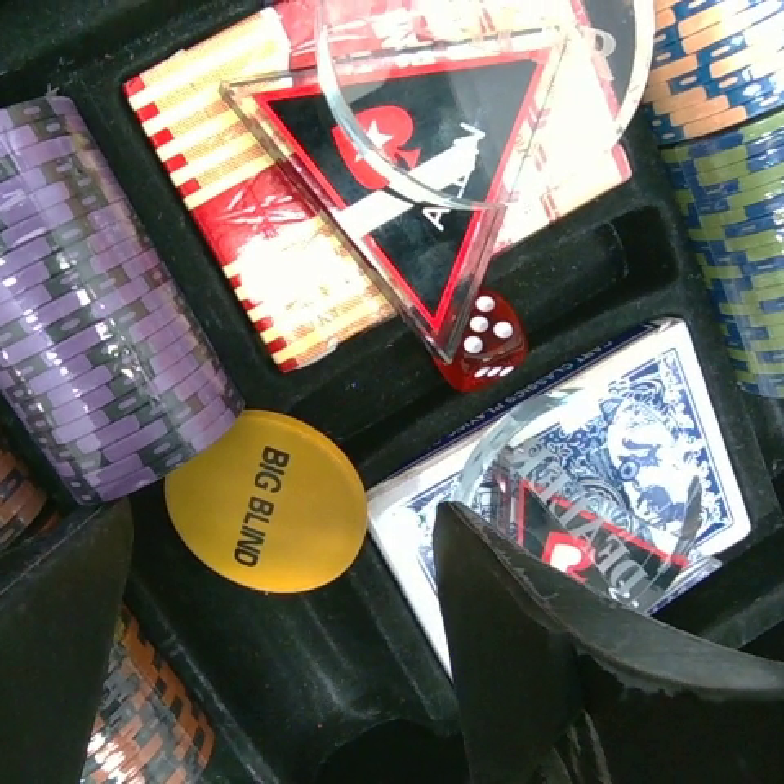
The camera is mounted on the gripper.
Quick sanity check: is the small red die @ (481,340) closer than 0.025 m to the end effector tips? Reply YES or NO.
NO.
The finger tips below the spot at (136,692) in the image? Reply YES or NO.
NO.
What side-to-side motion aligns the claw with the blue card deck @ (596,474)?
Right 7.5 cm.
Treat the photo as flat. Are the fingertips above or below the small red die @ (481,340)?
Below.
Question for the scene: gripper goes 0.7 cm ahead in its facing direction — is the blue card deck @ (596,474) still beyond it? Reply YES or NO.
YES.
